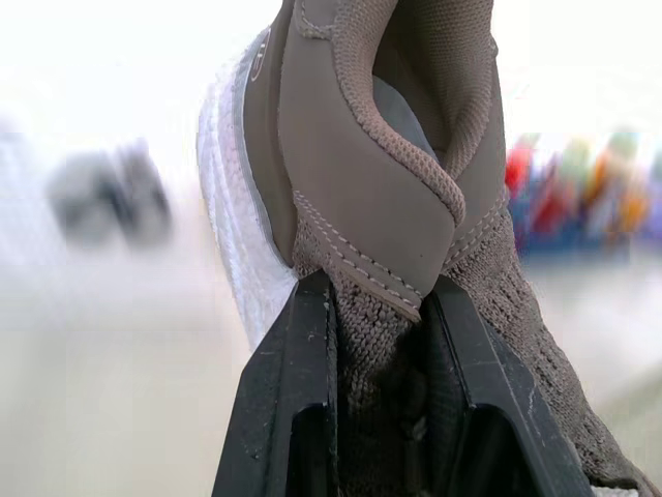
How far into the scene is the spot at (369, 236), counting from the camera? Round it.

7 centimeters

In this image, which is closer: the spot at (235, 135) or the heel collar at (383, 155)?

the heel collar at (383, 155)

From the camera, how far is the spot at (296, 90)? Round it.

8 centimeters

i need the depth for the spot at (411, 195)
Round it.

7 centimeters

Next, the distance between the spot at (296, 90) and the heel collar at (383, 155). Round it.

3 centimeters

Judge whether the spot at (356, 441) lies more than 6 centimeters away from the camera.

yes

